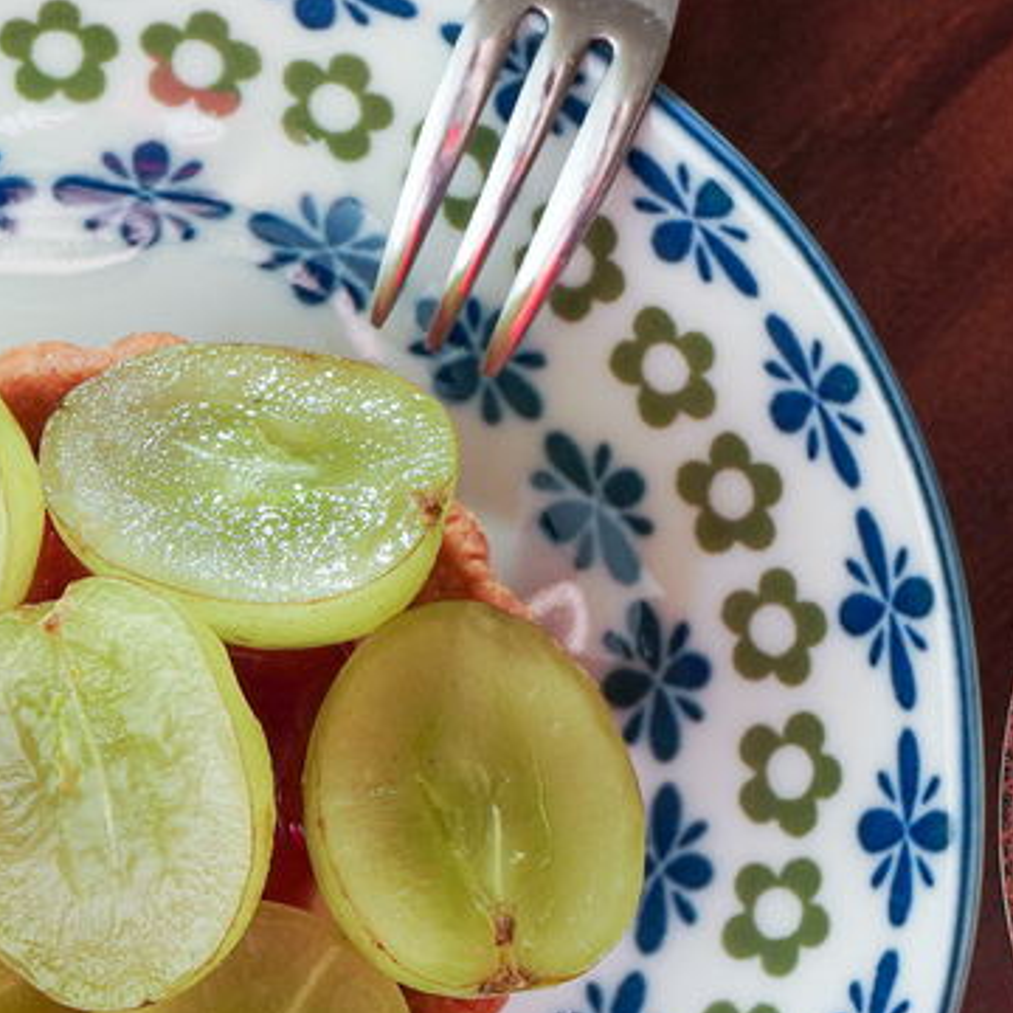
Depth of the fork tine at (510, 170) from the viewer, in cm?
It's roughly 18.5 cm from the lens.
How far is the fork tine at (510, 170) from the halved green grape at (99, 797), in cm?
Approximately 6.7 cm.
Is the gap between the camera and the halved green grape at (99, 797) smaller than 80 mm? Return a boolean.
false
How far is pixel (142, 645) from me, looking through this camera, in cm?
It's about 15.6 cm away.
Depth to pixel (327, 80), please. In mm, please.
Pixel (327, 80) sits about 193 mm away.
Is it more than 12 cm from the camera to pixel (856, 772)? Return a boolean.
true
